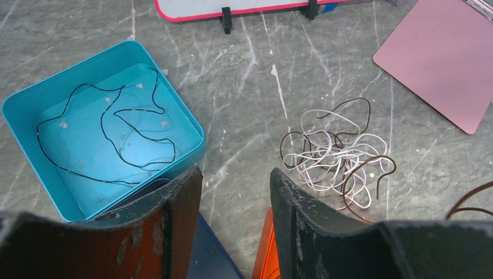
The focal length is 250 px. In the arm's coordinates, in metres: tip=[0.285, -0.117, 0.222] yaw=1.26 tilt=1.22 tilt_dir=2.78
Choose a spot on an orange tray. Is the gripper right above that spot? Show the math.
Orange tray: at (267, 248)
Spot straight below the gripper: (218, 202)
Gap right in the picture ≈ 0.057 m
Gap up in the picture ≈ -0.055 m
Picture right, in the arm's axes = (cos(yaw), sin(yaw)) = (cos(1.26), sin(1.26)) = (0.306, 0.952)
Picture up, in the arm's axes = (-sin(yaw), cos(yaw)) = (-0.952, 0.306)
Move = gap right × picture right + gap up × picture up = 0.057 × (0.306, 0.952) + (-0.055) × (-0.952, 0.306) = (0.070, 0.037) m
Target = tip + move = (0.285, -0.117) + (0.070, 0.037) = (0.355, -0.080) m
Length of the move = √(0.070² + 0.037²) = 0.079 m
Lined up (within 0.02 m)? 0.079 ≥ 0.02, so no
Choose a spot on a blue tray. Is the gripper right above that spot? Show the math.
Blue tray: at (76, 145)
Spot straight below the gripper: (218, 202)
Gap right in the picture ≈ -0.199 m
Gap up in the picture ≈ 0.071 m
Picture right, in the arm's axes = (cos(yaw), sin(yaw)) = (cos(1.26), sin(1.26)) = (0.306, 0.952)
Picture up, in the arm's axes = (-sin(yaw), cos(yaw)) = (-0.952, 0.306)
Move = gap right × picture right + gap up × picture up = -0.199 × (0.306, 0.952) + 0.071 × (-0.952, 0.306) = (-0.128, -0.168) m
Target = tip + move = (0.285, -0.117) + (-0.128, -0.168) = (0.157, -0.285) m
Length of the move = √((-0.128)² + (-0.168)²) = 0.211 m
Lined up (within 0.02 m)? 0.211 ≥ 0.02, so no
